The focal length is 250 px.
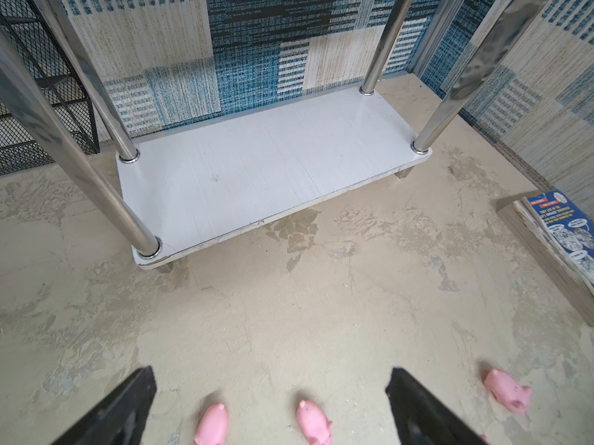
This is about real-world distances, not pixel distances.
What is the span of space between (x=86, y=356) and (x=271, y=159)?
356 millimetres

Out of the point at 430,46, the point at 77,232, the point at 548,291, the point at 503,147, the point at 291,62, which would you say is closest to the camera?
the point at 77,232

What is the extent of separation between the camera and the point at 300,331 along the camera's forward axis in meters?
0.350

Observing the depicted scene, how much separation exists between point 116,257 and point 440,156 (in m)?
0.637

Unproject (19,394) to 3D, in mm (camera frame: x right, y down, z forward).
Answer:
(-325, 190, 264)

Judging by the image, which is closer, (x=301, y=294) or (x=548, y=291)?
(x=301, y=294)

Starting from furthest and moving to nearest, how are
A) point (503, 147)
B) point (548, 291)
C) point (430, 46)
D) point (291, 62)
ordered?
1. point (430, 46)
2. point (503, 147)
3. point (291, 62)
4. point (548, 291)

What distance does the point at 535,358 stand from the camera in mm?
389

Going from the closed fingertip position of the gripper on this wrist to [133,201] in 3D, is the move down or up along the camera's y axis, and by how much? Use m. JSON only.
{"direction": "up", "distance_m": 0.076}

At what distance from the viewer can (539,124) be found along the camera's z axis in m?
0.566

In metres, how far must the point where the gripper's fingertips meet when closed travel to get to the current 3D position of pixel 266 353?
0.263

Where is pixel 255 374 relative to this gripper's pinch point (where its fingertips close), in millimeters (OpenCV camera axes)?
(-43, 132, 223)

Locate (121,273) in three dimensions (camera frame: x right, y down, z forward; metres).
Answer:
(-0.259, 0.070, 0.343)

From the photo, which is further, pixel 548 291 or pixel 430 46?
pixel 430 46

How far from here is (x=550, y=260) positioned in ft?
1.473

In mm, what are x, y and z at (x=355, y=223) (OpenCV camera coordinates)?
(98, 1, 447)

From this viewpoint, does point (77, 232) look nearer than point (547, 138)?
Yes

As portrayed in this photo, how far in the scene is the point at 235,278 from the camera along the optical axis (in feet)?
1.209

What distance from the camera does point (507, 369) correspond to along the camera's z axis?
1.232 ft

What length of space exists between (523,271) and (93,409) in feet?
1.895

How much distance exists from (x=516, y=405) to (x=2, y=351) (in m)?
0.631

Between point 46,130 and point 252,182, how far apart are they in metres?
0.254

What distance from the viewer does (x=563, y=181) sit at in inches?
22.32

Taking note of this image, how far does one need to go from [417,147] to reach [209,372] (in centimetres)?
45.8

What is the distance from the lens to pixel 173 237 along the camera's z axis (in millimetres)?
313

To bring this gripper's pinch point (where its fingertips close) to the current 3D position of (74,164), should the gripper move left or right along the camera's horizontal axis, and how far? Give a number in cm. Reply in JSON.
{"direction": "left", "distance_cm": 14.3}

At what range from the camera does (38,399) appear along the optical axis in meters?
0.265
